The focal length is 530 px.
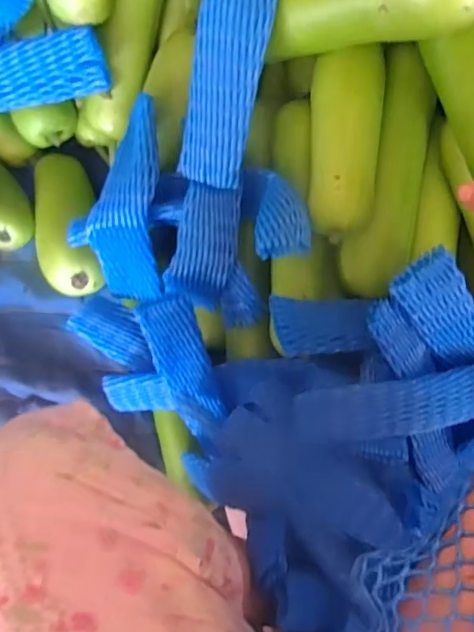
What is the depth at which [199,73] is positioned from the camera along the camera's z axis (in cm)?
41.7

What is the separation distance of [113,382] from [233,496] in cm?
17.6

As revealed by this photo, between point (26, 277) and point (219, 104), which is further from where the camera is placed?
point (26, 277)

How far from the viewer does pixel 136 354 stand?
55.7cm

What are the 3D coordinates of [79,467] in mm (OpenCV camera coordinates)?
(-86, 85, 296)

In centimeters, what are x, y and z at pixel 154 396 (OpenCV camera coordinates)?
(-8.4, 8.5, 54.7)

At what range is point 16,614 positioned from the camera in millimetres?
243

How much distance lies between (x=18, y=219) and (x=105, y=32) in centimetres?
20.4

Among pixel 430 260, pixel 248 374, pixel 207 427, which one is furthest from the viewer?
pixel 248 374

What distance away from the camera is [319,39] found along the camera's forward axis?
0.390 metres

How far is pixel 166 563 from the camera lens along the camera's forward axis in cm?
28.6

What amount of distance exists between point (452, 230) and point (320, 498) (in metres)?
0.279

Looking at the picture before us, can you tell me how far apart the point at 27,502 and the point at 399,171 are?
374 millimetres

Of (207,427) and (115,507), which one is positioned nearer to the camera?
(115,507)

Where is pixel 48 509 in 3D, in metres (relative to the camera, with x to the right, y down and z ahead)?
(-0.090, 0.094, 0.259)

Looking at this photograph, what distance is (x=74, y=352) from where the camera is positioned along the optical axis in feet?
2.056

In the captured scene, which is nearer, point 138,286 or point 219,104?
point 219,104

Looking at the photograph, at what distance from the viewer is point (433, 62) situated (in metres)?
0.393

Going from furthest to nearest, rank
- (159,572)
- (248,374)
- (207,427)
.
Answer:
(248,374), (207,427), (159,572)

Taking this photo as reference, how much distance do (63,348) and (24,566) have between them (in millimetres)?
401

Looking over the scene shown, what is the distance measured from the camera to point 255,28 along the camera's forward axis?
40.0cm

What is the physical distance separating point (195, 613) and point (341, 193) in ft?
1.022

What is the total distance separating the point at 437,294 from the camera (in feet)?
1.298
